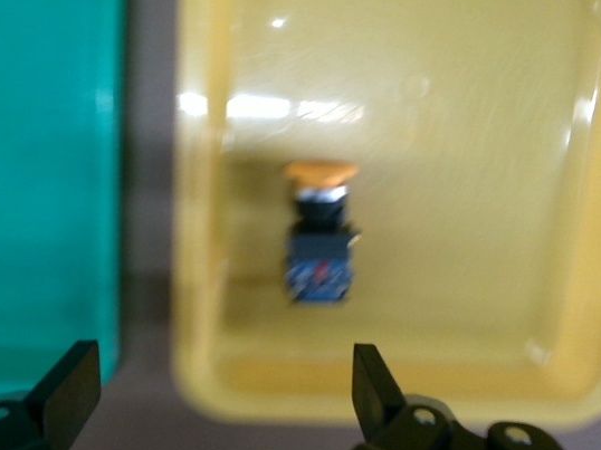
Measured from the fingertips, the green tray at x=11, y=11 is 224 mm away.
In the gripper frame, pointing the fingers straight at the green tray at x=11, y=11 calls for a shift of 128 mm to the left and 155 mm up.
